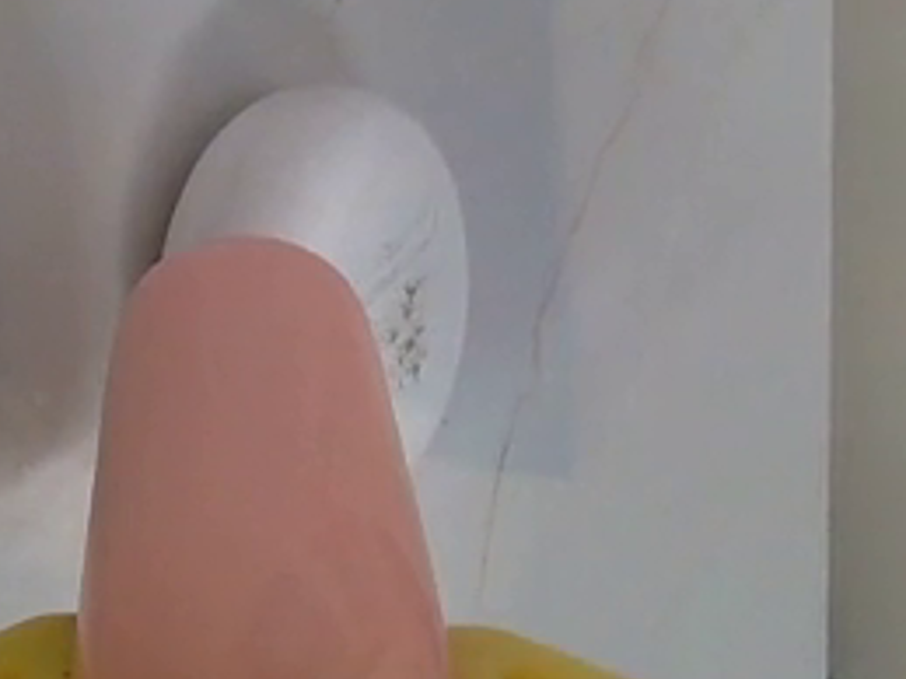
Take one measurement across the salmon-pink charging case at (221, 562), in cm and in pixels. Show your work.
Actual size ≈ 1.9 cm
Edge pixels: (84, 557), (430, 570)
Apparent size = √((430 − 84)² + (570 − 557)²) = 346 px
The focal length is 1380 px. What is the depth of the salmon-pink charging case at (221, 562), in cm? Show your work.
Distance = focal length × actual size / apparent size = 1380 × 1.9 / 346 = 7.6 cm
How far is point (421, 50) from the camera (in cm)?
19.9
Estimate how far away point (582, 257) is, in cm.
26.4
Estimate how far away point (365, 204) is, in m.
0.144
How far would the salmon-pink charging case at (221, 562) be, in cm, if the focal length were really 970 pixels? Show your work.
Distance = focal length × actual size / apparent size = 970 × 1.9 / 346 = 5.3 cm
